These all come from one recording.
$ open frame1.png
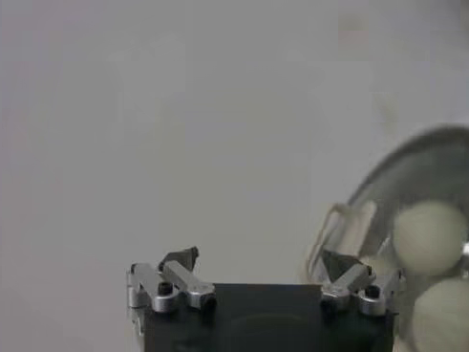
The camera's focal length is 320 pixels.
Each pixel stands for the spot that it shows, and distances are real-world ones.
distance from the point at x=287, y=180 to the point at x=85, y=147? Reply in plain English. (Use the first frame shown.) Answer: Measured point to point, the point at x=287, y=180 and the point at x=85, y=147 are 32.1 cm apart.
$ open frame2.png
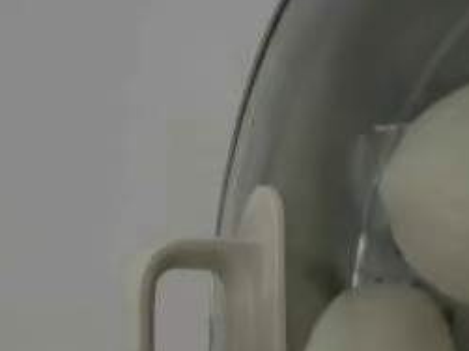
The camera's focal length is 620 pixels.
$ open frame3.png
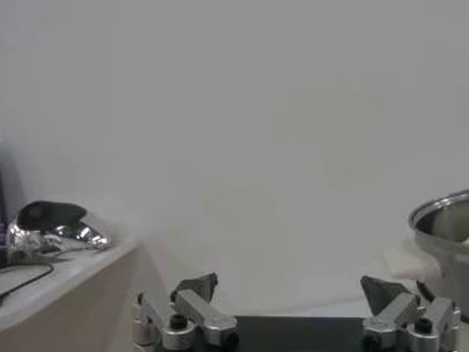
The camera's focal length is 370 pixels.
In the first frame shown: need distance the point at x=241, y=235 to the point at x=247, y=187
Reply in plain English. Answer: The segment joining the point at x=241, y=235 and the point at x=247, y=187 has a length of 7.9 cm.
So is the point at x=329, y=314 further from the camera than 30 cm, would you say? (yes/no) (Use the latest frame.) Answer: yes
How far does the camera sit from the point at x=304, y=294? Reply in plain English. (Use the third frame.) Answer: The distance between the lens and the point at x=304, y=294 is 72.5 cm.
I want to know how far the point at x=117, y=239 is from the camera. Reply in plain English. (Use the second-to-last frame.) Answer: In camera coordinates, the point at x=117, y=239 has a depth of 50.4 cm.
